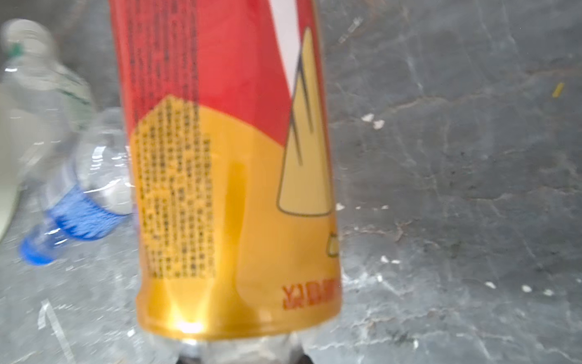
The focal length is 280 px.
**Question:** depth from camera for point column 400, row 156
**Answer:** 17.4 centimeters

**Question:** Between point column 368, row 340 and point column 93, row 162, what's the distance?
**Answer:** 19.6 centimeters

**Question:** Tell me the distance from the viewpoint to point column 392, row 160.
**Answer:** 17.4 centimeters

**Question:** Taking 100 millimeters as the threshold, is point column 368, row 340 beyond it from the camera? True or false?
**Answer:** True

